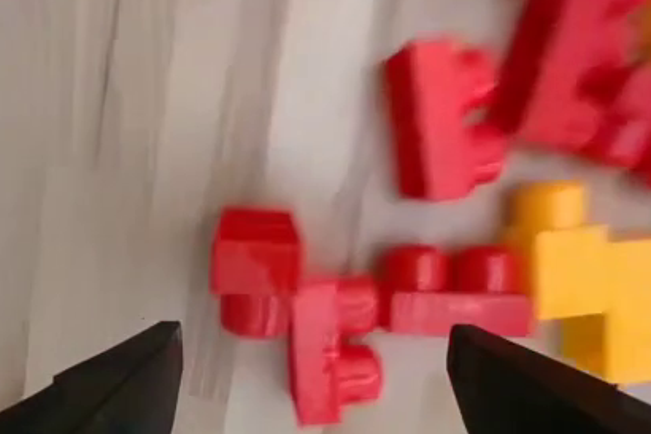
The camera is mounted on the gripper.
Quick one, camera's view: which side of the yellow block @ <637, 344> is closer to the gripper, right or left?
left
Counting sideways only, which of the yellow block @ <637, 344> or the red block @ <439, 73> sits farther from the right side of the frame?
the red block
Splitting the image down the middle, would the right piece hold more or less of the red block @ <439, 73> than the left piece?
more
